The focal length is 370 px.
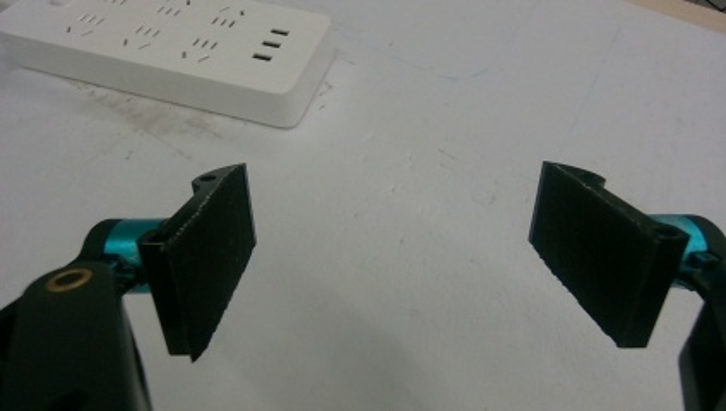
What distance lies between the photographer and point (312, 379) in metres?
0.160

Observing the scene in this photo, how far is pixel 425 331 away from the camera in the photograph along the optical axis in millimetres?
173

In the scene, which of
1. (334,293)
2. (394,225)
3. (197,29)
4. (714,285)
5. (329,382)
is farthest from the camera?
(197,29)

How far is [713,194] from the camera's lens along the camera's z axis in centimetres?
22.2

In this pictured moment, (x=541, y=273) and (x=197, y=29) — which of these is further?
(x=197, y=29)

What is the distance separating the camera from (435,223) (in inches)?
8.06

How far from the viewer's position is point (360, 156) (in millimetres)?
229

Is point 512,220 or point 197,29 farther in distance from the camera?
point 197,29

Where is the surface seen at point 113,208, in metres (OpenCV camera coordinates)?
(-0.137, 0.002, 0.204)

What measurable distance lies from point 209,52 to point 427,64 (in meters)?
0.153

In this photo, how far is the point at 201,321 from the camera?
0.266ft

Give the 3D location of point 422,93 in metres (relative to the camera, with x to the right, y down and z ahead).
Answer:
(0.042, -0.079, 0.262)

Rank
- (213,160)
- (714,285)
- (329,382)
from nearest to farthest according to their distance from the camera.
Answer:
(714,285)
(329,382)
(213,160)

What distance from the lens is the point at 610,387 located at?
0.532 feet

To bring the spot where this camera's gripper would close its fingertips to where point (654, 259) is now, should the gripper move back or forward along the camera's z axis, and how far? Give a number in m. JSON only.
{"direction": "back", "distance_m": 0.042}

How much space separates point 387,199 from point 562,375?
119 mm

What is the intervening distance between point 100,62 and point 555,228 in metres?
0.275

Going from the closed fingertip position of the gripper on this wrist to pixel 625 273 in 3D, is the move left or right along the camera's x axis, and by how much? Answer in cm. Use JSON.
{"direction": "right", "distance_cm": 4.6}

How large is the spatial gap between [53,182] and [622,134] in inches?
13.94

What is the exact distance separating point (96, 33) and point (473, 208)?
0.865 feet

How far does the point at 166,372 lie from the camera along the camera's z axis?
6.30 inches

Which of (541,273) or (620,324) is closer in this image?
(620,324)

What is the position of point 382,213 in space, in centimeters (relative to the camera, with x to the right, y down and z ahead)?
(1.1, 0.5, 20.7)

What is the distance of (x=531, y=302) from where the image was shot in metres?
0.182

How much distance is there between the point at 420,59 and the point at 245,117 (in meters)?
0.139

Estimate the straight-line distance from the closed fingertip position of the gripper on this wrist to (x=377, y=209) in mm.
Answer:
96

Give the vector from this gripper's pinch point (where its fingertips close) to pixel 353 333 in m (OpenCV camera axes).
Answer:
(-0.013, 0.053, 0.059)
